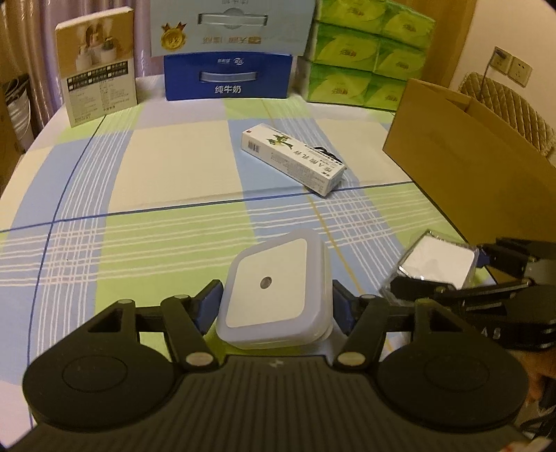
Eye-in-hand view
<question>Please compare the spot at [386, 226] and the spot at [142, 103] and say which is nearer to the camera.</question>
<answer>the spot at [386, 226]</answer>
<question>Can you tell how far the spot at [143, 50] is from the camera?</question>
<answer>around 36 centimetres</answer>
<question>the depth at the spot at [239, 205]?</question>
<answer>around 26 centimetres</answer>
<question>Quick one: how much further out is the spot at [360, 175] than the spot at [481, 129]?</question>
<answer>around 12 centimetres</answer>
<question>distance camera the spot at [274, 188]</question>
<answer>around 28 centimetres</answer>
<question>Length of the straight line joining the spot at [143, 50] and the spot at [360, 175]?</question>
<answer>around 45 centimetres</answer>
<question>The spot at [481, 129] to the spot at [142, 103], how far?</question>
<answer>around 52 centimetres</answer>
